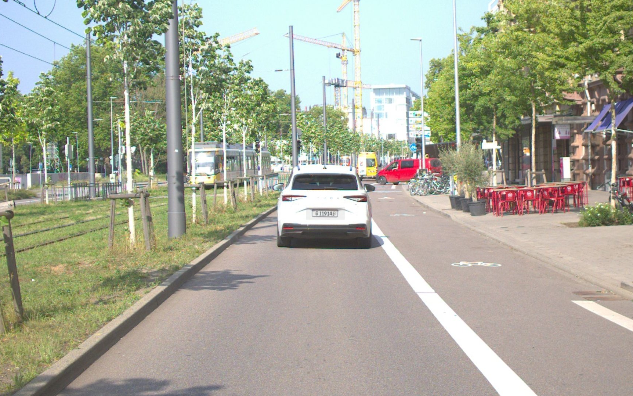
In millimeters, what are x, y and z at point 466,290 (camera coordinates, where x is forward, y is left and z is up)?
(15905, -1895, -1166)

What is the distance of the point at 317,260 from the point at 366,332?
8496mm

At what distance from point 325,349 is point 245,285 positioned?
545 cm

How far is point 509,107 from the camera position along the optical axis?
164ft

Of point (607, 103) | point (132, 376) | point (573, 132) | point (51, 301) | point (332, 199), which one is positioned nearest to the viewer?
point (132, 376)

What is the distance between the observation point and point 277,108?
51.0 metres

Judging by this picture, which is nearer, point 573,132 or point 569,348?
point 569,348

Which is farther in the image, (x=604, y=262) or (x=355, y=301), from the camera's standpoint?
(x=604, y=262)

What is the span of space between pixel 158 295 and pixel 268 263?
6155mm

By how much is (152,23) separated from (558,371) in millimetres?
12317

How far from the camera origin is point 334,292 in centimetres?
1552

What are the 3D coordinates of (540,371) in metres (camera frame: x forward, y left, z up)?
(9.63, -1.71, -1.32)

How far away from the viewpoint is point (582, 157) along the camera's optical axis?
57.8 meters

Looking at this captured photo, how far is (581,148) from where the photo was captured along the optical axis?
2282 inches

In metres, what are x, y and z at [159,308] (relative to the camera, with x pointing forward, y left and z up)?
(13.19, 1.64, -1.15)

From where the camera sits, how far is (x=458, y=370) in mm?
9631

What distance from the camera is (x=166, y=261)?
62.8 feet

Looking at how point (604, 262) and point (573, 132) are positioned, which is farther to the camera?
point (573, 132)

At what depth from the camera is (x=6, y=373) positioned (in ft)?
28.9

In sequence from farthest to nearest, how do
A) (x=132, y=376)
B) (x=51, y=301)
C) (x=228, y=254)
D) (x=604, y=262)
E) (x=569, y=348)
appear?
(x=228, y=254) > (x=604, y=262) > (x=51, y=301) > (x=569, y=348) > (x=132, y=376)

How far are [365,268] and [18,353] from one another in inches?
391

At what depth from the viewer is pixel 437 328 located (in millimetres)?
12077

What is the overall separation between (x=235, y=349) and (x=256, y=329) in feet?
4.18
